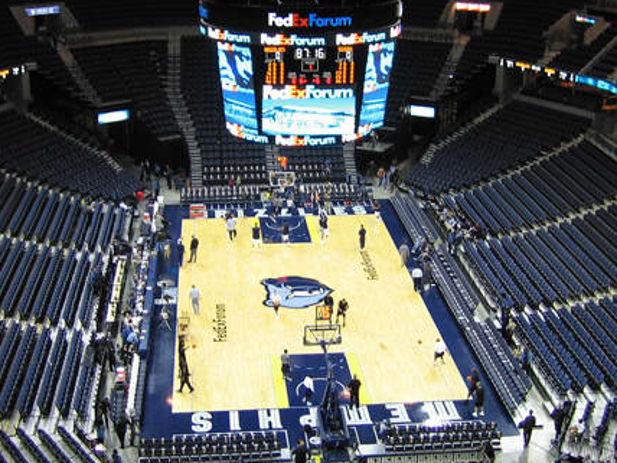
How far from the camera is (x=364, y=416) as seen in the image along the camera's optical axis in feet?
71.9

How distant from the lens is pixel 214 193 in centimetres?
3650

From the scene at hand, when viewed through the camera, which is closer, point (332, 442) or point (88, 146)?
point (332, 442)

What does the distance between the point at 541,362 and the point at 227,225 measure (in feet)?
45.3

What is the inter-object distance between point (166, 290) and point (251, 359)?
5.06 meters

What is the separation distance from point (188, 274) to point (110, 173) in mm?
8349

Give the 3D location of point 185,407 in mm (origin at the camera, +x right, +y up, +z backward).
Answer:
(-3106, -4430, -22319)

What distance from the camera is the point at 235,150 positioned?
39.0 meters

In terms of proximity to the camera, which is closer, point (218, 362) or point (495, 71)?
point (218, 362)

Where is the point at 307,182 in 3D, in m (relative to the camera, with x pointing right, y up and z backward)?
(-0.04, 2.08, -37.85)

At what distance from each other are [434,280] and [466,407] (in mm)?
7185

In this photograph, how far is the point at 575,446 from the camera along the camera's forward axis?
20213mm

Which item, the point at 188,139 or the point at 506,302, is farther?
the point at 188,139

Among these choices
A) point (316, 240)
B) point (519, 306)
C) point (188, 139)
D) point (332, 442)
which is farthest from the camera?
point (188, 139)

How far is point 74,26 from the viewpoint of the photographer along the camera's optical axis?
138 ft

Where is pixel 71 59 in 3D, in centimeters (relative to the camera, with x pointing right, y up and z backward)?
(-1080, 780, -4049)

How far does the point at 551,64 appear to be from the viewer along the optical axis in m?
36.9

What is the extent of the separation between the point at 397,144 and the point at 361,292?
499 inches

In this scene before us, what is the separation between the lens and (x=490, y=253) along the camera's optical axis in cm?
2949

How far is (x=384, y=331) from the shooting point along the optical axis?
85.9 ft

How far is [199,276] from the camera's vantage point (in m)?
29.5

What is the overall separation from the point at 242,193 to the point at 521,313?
47.6ft

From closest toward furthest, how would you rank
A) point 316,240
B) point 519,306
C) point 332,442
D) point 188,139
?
point 332,442 → point 519,306 → point 316,240 → point 188,139
